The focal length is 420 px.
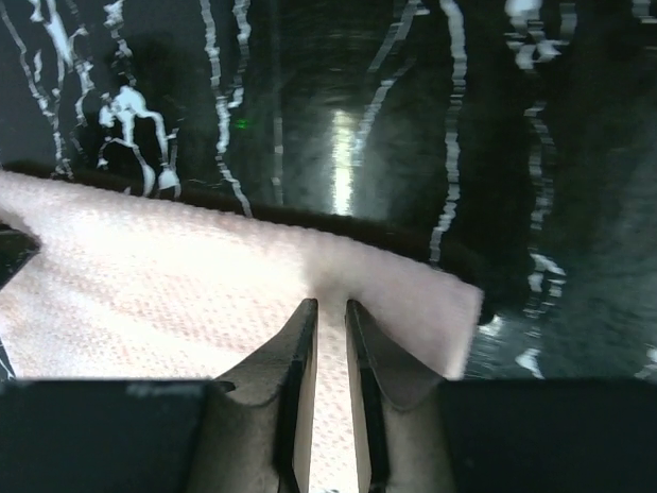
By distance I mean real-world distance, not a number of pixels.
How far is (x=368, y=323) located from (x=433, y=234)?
1.44 inches

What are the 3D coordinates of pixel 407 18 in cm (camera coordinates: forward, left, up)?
(11.1, -2.1, 6.1)

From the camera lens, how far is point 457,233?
0.128 meters

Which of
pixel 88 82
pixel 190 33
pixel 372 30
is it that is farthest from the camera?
pixel 88 82

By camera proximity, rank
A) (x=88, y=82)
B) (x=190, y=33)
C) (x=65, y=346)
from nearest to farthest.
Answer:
1. (x=190, y=33)
2. (x=88, y=82)
3. (x=65, y=346)

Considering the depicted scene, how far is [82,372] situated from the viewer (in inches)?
8.95

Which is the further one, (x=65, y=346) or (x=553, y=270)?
(x=65, y=346)

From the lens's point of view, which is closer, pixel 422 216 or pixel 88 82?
pixel 422 216

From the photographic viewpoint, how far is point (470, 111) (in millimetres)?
113

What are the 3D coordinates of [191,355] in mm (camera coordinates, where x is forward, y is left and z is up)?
(188, 62, -49)

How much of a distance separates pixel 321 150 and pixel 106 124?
0.091 metres

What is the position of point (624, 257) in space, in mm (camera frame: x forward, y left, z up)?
(112, -82, -3)

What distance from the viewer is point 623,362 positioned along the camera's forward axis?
0.123 m

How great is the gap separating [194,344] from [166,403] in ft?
0.528

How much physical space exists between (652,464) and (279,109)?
127 millimetres

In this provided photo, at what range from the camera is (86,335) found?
0.213m

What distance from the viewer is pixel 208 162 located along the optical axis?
6.03 inches

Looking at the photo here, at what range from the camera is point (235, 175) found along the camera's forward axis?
0.151 metres

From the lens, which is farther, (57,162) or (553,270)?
(57,162)

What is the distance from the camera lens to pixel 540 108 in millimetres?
107

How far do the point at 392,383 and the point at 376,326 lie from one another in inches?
1.49

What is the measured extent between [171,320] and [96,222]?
0.052 metres

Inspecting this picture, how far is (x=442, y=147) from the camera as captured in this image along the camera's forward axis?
0.120 m
